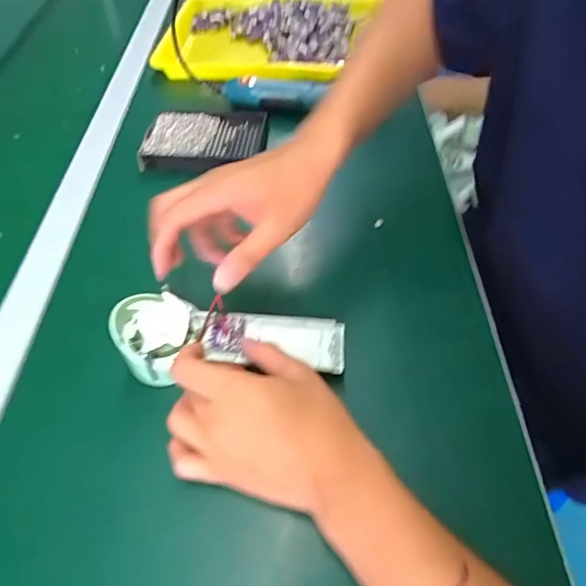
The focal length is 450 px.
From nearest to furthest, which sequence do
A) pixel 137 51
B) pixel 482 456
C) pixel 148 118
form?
1. pixel 482 456
2. pixel 148 118
3. pixel 137 51

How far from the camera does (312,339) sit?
0.365 m

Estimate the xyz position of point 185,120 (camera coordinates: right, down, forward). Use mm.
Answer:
(-131, -209, 549)

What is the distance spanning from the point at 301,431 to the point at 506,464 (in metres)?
0.149

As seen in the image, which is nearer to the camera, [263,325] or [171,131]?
[263,325]

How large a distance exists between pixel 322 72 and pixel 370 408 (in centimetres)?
46.0

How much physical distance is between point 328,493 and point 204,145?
412 millimetres

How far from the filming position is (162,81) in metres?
0.640

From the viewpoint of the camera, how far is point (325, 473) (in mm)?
266

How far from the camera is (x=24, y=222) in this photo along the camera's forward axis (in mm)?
550

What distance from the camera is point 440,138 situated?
1.141 m

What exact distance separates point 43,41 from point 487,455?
3.003ft

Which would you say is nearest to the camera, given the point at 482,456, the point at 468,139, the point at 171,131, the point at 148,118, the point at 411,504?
the point at 411,504

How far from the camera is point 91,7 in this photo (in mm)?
1044

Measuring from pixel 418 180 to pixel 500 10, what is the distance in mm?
162

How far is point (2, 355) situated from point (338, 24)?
0.647m

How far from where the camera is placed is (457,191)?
1121mm

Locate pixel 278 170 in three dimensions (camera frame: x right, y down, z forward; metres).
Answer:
(-0.011, -0.089, 0.330)

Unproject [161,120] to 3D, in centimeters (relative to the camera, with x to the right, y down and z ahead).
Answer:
(-15.6, -20.6, 54.0)

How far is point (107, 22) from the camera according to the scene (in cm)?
108.7

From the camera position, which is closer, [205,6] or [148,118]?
[148,118]

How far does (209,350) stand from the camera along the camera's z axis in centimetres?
35.1

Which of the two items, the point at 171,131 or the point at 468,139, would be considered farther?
the point at 468,139
